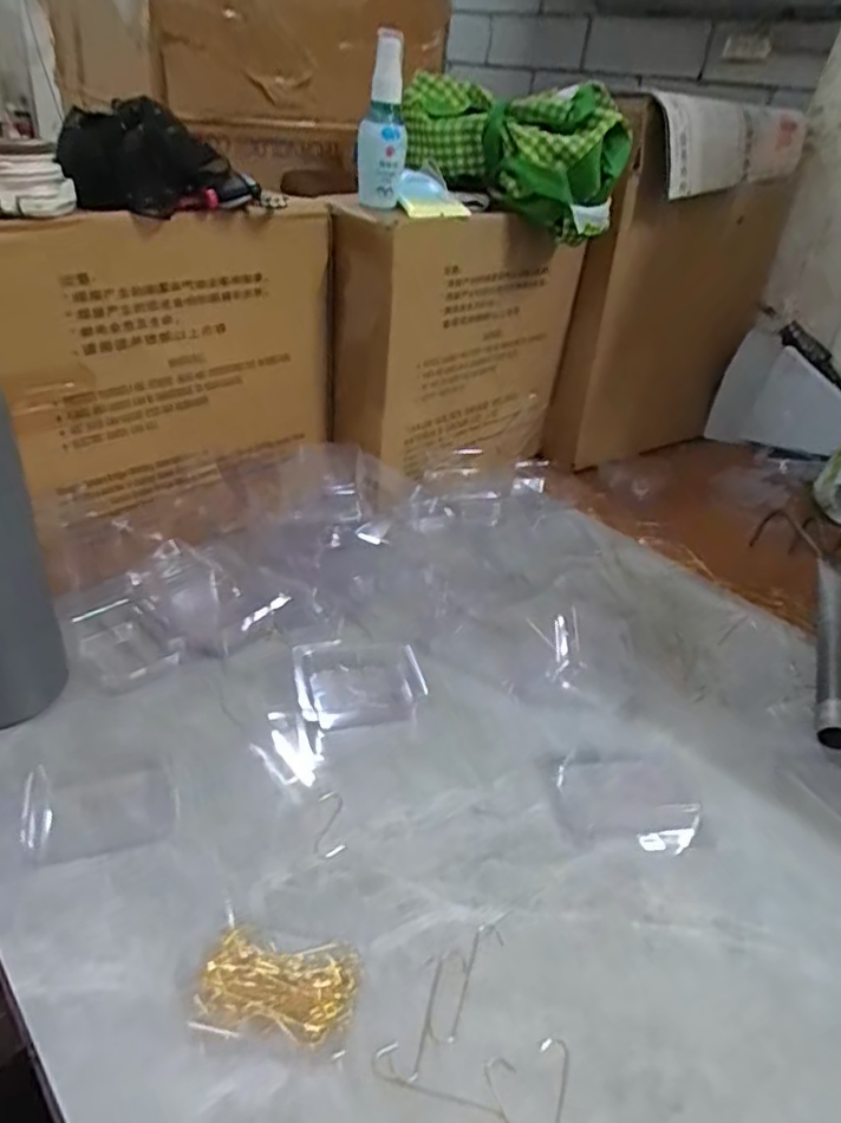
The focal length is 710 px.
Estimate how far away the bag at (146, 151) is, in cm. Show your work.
Edges: (77, 206), (255, 181)
Actual size: about 12.4 cm
Size in pixels = sqrt((255 - 77)^2 + (206 - 181)^2) = 180 px
Distance = focal length * actual size / size in pixels = 710 * 12.4 / 180 = 48.9 cm
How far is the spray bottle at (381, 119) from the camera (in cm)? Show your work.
Edges: (381, 28), (381, 211)
Actual size: about 14.5 cm
Size in pixels = 211 - 28 = 183 px
Distance = focal length * actual size / size in pixels = 710 * 14.5 / 183 = 56.3 cm
